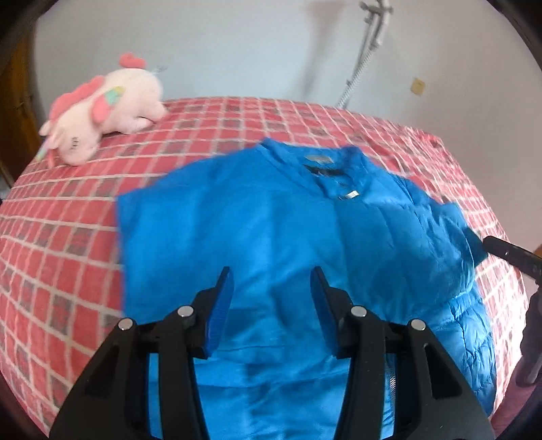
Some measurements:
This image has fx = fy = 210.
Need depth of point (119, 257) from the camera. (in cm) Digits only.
18.1
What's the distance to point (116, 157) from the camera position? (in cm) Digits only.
28.8
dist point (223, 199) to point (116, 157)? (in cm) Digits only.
27.6
